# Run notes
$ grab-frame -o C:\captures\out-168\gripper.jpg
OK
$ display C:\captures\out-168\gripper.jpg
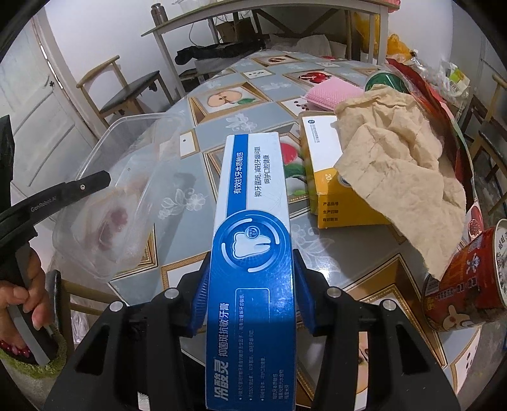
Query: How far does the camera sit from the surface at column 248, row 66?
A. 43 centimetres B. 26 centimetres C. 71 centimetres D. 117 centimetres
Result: A.
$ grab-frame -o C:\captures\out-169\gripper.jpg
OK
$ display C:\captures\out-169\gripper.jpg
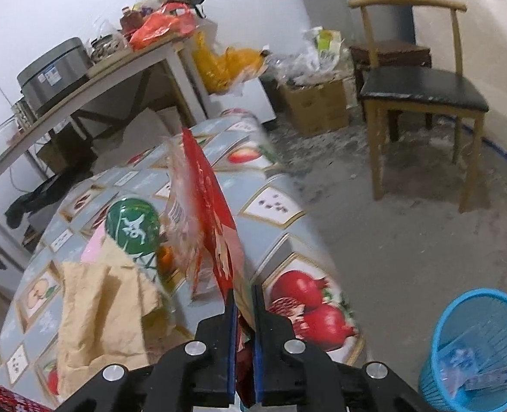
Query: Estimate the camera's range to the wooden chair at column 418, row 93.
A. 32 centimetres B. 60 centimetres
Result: B.
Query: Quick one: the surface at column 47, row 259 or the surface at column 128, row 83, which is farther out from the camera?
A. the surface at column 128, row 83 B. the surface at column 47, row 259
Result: A.
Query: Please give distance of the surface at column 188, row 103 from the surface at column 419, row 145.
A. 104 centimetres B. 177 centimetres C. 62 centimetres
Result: A.
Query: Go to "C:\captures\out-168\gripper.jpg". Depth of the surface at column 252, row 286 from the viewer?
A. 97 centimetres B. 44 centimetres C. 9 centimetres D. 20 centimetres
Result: C.
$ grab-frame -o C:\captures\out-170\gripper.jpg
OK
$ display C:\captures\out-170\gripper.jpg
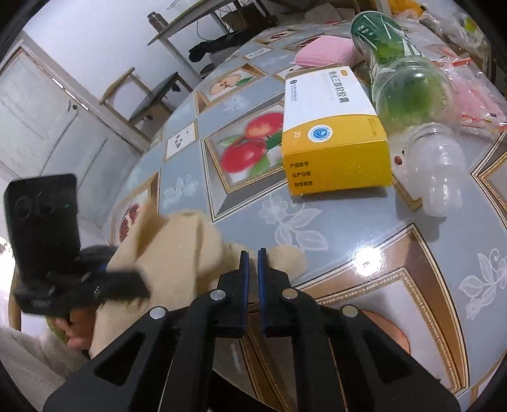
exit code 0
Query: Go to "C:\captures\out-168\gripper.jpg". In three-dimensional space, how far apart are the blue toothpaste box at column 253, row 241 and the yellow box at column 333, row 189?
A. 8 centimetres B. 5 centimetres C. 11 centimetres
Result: A.
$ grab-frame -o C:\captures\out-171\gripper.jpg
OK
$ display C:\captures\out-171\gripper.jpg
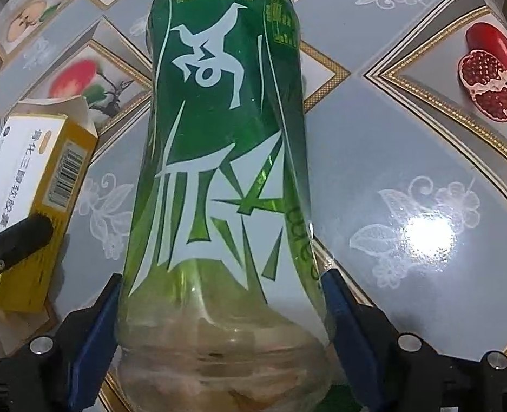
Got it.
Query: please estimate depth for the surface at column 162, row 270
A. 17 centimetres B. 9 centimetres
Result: B.
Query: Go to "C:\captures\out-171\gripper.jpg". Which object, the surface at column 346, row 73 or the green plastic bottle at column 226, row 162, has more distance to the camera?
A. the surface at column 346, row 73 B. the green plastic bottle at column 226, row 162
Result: A.
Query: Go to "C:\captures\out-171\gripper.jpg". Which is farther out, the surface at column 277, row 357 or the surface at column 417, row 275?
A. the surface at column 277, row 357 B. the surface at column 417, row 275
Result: B.
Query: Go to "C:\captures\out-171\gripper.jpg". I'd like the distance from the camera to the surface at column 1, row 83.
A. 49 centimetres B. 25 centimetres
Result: B.
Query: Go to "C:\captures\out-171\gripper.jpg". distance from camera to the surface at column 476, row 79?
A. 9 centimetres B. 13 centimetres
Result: B.
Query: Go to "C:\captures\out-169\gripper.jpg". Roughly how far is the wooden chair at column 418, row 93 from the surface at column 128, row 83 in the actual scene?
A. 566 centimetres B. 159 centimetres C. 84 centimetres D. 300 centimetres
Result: B.
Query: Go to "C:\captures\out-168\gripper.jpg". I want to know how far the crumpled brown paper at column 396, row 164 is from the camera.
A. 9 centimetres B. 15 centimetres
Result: A.
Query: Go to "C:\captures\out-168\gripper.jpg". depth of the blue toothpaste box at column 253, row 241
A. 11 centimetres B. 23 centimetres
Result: A.
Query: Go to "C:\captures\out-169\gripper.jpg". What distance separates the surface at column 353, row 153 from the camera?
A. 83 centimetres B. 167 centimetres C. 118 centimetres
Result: C.
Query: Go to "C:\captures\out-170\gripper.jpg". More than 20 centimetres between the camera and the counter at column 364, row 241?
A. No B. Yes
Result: A.
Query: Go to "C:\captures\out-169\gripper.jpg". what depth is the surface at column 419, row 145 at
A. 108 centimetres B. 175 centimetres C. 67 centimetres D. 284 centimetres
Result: A.
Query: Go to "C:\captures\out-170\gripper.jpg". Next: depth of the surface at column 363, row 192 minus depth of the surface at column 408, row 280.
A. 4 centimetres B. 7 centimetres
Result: A.
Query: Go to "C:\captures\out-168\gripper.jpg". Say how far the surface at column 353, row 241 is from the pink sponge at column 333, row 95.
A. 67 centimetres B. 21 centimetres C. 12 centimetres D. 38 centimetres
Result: B.
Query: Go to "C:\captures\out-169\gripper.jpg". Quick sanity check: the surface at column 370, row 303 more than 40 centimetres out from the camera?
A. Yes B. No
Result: A.
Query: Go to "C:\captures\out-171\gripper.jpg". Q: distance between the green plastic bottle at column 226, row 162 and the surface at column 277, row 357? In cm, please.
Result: 6 centimetres.
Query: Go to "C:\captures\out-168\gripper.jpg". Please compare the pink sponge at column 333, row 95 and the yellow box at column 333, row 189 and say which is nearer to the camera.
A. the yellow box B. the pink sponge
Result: A.
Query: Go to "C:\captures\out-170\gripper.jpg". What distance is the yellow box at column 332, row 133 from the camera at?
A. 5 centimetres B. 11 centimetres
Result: B.
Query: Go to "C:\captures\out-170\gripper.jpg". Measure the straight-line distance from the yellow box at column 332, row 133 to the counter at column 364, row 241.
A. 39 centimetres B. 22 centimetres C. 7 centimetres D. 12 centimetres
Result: C.
